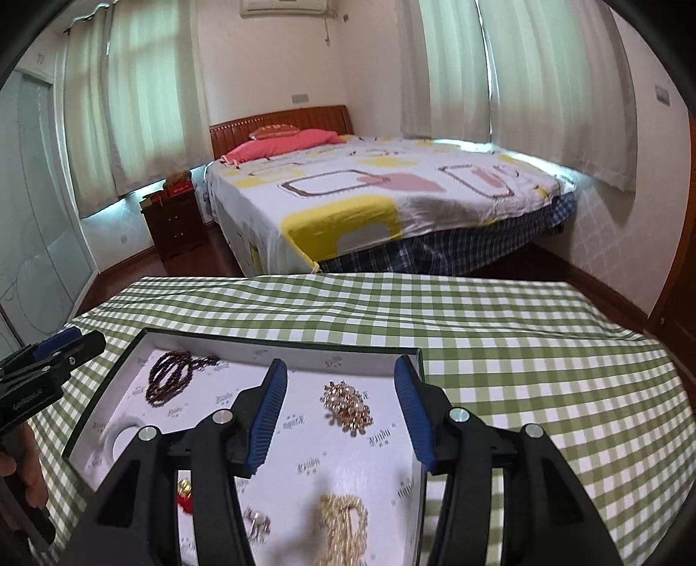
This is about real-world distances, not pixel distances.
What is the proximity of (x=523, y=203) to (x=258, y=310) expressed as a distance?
34.50 inches

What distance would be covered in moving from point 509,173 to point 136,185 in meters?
2.498

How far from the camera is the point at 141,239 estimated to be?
6.228ft

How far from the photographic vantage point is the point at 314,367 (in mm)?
246

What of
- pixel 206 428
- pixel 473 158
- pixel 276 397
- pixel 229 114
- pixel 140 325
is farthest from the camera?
pixel 229 114

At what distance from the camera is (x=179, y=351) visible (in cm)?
27.9

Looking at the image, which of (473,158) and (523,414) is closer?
(523,414)

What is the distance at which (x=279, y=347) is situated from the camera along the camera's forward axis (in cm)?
24.1

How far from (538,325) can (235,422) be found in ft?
1.181

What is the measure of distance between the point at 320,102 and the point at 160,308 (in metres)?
2.653

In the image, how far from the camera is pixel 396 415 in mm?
201

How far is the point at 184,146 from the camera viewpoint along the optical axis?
1.676 metres

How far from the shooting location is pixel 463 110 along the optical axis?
1.188m

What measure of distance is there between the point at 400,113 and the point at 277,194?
1.834 meters

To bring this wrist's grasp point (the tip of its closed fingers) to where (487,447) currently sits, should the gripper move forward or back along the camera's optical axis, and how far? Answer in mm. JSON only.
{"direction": "back", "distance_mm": 75}

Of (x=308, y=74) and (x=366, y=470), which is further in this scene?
(x=308, y=74)

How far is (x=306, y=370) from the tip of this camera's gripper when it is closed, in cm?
12.8

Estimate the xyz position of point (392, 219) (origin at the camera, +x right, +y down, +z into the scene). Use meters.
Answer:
(0.098, -0.146, 0.465)

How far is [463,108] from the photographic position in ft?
3.838

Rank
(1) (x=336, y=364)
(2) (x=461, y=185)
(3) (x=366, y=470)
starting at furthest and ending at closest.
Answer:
(2) (x=461, y=185) → (1) (x=336, y=364) → (3) (x=366, y=470)

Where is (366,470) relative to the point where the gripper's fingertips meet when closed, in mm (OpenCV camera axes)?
(19, 90, 37)

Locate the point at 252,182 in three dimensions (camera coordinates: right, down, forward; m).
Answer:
(-0.262, -0.355, 0.730)

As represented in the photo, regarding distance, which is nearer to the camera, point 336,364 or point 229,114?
point 336,364

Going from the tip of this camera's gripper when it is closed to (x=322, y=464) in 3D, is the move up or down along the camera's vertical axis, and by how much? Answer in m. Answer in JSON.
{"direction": "down", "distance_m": 0.088}

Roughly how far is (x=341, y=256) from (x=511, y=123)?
137.8 cm

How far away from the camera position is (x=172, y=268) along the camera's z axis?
5.560ft

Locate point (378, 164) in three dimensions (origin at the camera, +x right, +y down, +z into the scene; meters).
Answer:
(0.128, -0.435, 0.780)
